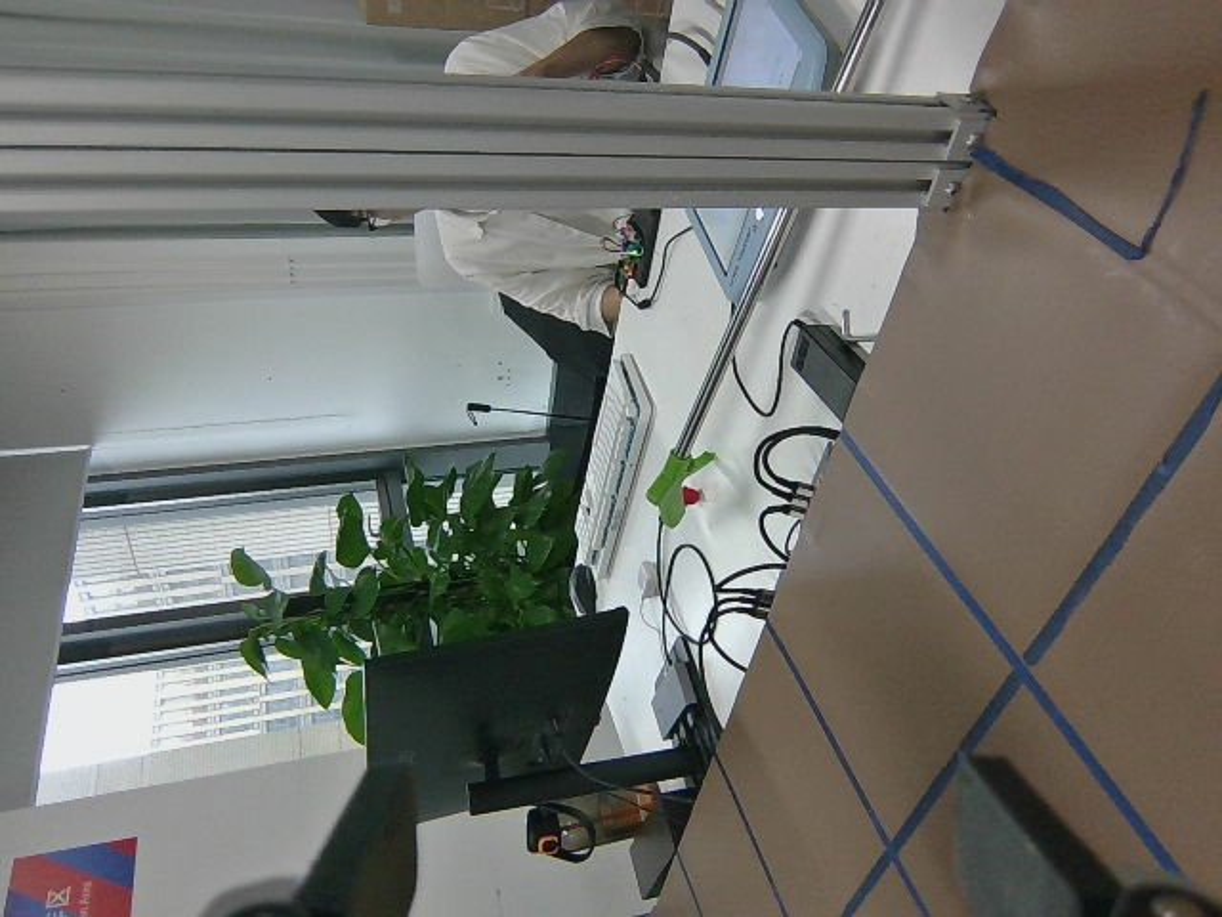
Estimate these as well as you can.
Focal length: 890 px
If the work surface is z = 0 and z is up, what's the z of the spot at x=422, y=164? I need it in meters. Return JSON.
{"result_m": 0.340}

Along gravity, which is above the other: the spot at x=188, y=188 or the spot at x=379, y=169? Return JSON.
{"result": "spot at x=188, y=188"}

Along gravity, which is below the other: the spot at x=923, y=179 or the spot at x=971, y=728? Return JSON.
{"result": "spot at x=971, y=728"}

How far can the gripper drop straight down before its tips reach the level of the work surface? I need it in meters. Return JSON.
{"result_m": 0.349}

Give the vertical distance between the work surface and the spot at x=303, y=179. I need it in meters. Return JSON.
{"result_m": 0.398}

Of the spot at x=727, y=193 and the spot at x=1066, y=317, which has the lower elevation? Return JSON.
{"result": "spot at x=1066, y=317"}

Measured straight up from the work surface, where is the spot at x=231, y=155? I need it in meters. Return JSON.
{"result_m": 0.429}

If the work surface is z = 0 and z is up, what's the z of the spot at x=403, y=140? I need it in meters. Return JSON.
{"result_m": 0.350}

